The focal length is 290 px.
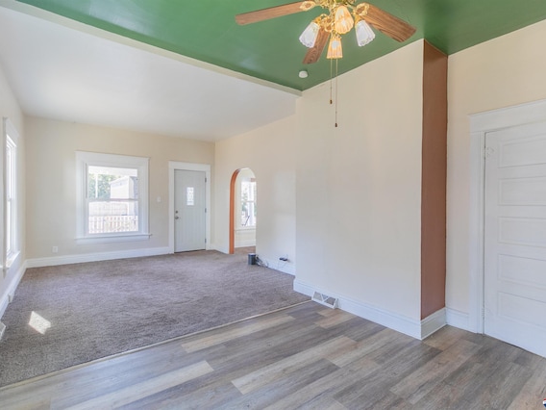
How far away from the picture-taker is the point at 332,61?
3.12 metres

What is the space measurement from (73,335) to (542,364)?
399cm

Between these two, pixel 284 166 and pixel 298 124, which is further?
pixel 284 166

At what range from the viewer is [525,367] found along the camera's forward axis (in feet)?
7.32

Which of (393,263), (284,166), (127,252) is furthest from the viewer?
(127,252)

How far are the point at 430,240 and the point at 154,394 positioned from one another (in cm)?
262

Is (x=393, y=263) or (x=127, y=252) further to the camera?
(x=127, y=252)

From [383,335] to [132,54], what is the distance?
373cm

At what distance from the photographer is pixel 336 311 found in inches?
131

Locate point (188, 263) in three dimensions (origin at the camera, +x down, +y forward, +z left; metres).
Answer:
(1.16, 5.77, 1.68)

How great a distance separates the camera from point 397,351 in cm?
245

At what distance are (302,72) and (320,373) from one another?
9.99 ft

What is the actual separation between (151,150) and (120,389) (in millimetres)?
5411

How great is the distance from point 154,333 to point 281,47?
9.98 ft

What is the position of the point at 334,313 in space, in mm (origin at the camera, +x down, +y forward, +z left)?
(1228, 3273, -695)

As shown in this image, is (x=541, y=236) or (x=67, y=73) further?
(x=67, y=73)

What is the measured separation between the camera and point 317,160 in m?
3.72

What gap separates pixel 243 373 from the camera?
2.12 m

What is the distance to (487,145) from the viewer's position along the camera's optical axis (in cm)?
270

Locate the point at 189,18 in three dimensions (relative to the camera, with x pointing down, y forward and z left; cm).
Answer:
(-159, 247, 71)

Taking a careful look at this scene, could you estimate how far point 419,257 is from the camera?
269cm

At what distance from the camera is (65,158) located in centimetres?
556

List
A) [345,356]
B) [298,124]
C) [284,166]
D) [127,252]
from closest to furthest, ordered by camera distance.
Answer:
[345,356] → [298,124] → [284,166] → [127,252]
